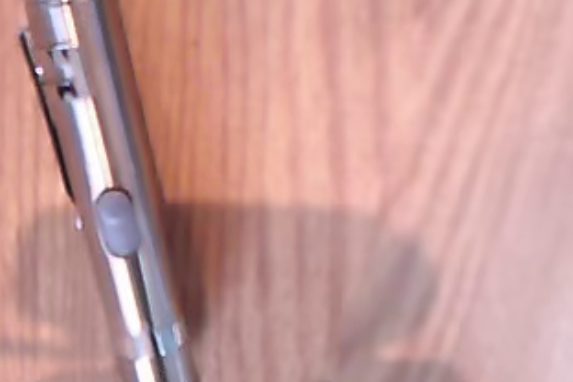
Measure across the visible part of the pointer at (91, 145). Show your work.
True size: about 1.9 cm
Edge pixels: (55, 153), (147, 133)
Apparent size = sqrt((147 - 55)^2 + (153 - 133)^2) = 94 px
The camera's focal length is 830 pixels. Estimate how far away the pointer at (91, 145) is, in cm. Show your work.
Depth = focal length * true size / apparent size = 830 * 1.9 / 94 = 16.8 cm
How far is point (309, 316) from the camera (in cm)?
20.2
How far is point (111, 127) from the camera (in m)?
0.163
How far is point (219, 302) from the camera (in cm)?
19.5
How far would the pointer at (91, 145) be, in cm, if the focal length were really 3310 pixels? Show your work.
Depth = focal length * true size / apparent size = 3310 * 1.9 / 94 = 66.9 cm
